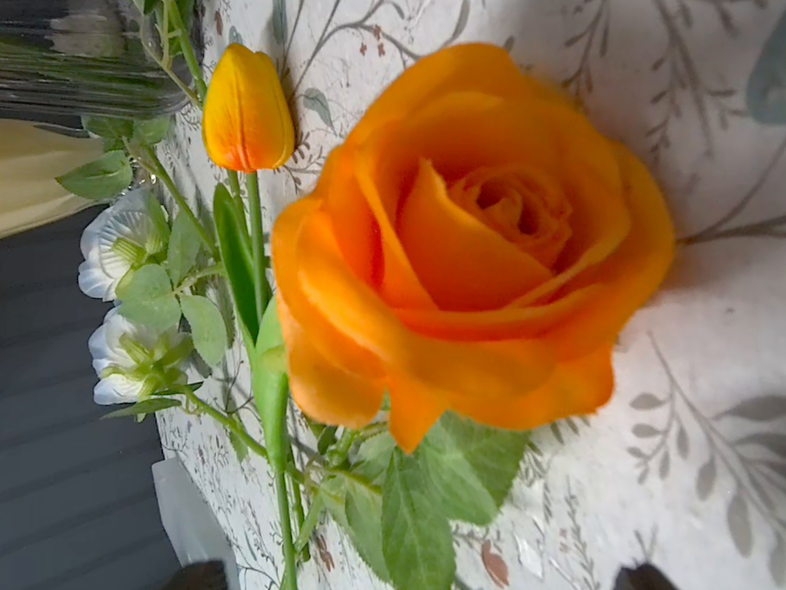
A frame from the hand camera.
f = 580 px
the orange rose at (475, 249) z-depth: 9.1 cm.
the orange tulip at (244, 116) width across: 3.2 cm.
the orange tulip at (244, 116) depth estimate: 21.8 cm.
